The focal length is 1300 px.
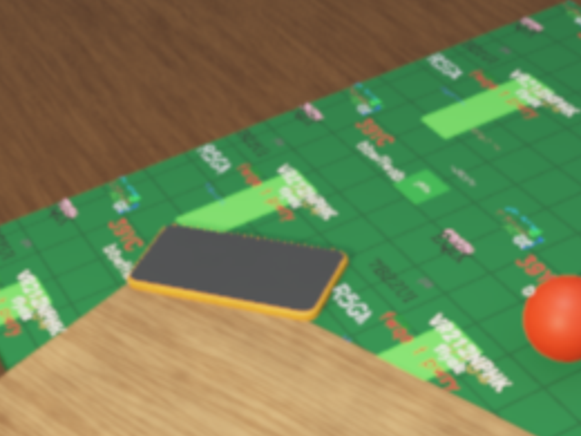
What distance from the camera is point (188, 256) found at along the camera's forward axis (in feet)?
3.269

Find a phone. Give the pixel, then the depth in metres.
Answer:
(240, 271), 0.974 metres

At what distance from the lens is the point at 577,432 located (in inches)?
32.21

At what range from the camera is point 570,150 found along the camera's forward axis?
41.83 inches

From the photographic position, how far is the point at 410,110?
1139mm

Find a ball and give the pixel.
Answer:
[568,318]

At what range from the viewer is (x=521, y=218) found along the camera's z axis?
3.281 feet

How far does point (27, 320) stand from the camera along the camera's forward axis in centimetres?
97.2

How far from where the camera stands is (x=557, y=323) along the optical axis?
83.6 cm
